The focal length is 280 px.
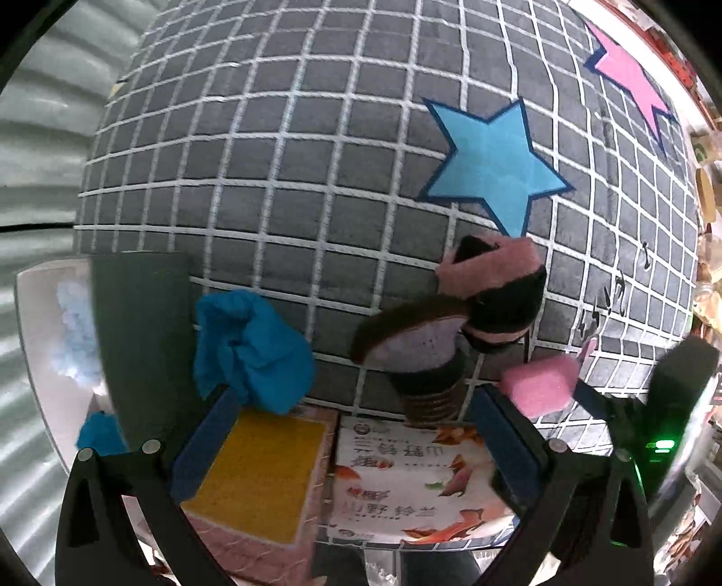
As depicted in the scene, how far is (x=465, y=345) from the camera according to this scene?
7.40 inches

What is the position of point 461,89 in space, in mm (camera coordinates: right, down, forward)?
(82, -166, 151)

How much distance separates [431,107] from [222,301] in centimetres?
19.9

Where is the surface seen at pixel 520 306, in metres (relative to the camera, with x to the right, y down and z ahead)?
(0.095, -0.001, 0.138)

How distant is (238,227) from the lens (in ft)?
0.598

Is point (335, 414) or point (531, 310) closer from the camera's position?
point (531, 310)

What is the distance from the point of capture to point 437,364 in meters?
0.146

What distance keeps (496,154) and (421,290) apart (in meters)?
0.118

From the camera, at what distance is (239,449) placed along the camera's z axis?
143 millimetres

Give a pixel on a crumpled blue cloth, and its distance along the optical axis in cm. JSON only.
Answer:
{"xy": [253, 352], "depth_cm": 15.2}

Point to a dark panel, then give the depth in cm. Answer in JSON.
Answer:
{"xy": [140, 334], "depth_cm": 13.5}

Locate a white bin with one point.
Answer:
(54, 343)

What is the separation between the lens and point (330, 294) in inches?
7.43

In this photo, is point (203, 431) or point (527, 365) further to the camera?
point (527, 365)

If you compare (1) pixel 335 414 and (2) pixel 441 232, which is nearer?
(2) pixel 441 232

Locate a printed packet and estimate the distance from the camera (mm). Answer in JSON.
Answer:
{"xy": [406, 487], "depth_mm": 143}

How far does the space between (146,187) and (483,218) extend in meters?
0.280

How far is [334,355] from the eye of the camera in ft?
0.647

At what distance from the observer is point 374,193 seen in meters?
0.174

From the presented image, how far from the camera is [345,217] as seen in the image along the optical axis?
0.584ft

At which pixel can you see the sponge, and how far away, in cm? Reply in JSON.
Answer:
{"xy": [539, 383], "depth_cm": 16.4}

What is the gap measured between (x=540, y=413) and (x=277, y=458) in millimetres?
189
